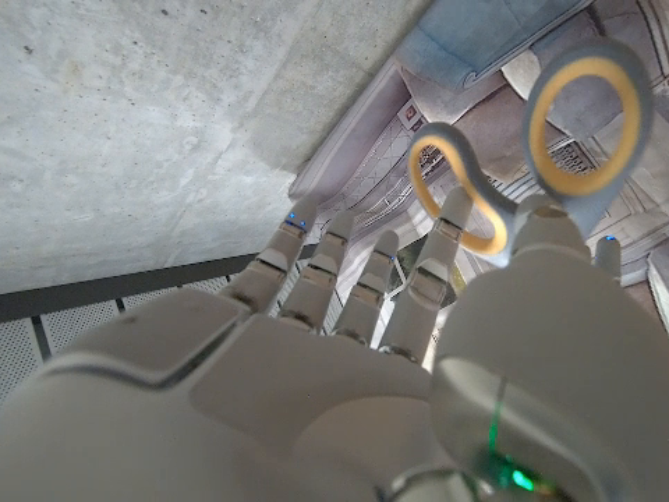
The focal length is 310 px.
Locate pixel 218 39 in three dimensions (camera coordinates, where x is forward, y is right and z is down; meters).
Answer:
(0.616, -0.203, -0.353)

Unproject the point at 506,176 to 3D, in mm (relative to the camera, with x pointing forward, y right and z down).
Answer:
(580, 348, -139)

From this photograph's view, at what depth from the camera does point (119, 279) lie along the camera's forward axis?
126.0 centimetres

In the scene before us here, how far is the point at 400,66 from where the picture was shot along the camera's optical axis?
71.3cm

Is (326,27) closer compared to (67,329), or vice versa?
(326,27)

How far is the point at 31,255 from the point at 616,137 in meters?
1.375

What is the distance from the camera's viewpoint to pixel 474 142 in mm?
627

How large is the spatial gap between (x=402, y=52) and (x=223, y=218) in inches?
31.67

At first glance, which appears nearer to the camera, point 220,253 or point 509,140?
point 509,140

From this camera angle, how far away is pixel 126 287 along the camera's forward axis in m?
1.262

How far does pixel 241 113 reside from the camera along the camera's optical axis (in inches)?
31.34

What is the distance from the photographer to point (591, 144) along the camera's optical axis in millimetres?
484

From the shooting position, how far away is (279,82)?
755mm

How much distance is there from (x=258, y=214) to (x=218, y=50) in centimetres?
69.8

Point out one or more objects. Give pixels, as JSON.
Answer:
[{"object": "scissors", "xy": [533, 133]}]

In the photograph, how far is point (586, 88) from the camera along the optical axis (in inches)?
18.75

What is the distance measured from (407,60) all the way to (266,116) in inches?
14.57

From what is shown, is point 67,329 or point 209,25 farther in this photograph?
point 67,329
